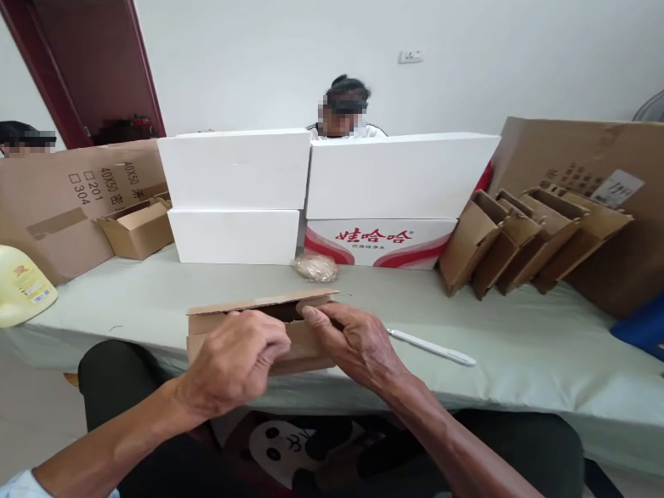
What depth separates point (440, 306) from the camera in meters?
0.722

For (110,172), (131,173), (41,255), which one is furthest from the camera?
(131,173)

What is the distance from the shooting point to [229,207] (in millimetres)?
645

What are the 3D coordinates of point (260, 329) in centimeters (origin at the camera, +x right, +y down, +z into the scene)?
(-6.0, 9.2, 22.5)

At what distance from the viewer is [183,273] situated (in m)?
0.676

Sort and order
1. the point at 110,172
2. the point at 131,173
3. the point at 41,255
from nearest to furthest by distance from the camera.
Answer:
the point at 41,255 < the point at 110,172 < the point at 131,173

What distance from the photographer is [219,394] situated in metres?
0.201

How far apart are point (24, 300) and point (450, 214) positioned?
1.011m

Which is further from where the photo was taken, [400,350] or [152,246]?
[152,246]

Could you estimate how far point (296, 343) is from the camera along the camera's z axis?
1.083ft

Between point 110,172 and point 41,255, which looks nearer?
point 41,255

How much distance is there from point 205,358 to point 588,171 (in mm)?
960

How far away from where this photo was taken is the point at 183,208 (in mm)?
619

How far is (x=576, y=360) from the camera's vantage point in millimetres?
645

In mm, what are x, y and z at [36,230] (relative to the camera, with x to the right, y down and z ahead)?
(-687, -59, 446)

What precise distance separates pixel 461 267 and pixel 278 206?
427mm

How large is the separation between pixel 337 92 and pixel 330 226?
0.926 meters

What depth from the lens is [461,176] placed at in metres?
0.695

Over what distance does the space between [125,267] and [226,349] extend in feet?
2.245

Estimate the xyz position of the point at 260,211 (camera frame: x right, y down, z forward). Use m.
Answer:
(-0.179, -0.128, 0.665)

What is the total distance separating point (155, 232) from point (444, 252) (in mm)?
809

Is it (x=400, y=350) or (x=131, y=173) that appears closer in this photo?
(x=400, y=350)

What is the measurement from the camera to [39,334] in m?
0.447
